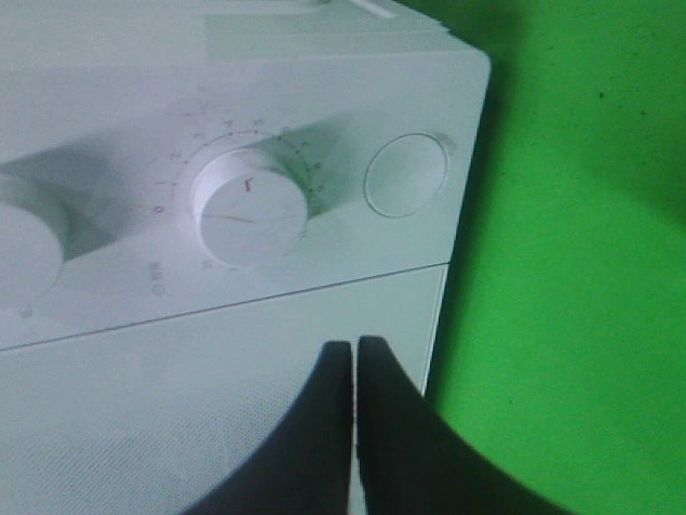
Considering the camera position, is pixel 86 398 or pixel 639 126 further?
pixel 86 398

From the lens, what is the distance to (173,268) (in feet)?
0.63

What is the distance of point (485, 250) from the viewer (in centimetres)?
24.0

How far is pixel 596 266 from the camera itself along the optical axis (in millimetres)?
179

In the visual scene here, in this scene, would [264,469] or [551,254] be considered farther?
[551,254]

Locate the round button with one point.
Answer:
(406, 174)

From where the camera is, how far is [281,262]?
20.7 centimetres

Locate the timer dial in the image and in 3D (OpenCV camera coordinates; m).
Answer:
[251,207], at (-0.029, -0.016, 0.171)

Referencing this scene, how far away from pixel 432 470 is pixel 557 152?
0.15m

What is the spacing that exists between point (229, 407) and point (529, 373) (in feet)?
0.42

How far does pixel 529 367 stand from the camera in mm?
219

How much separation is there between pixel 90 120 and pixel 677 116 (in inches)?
6.43

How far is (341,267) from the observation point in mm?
219

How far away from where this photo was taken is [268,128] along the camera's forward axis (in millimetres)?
175

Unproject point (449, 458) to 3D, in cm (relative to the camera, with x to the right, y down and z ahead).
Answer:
(1.4, 2.7, 7.4)

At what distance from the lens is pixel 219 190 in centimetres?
16.5

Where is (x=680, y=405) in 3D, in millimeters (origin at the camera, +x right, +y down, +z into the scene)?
(96, 42, 156)

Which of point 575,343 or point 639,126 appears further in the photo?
point 575,343

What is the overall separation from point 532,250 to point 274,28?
0.13m
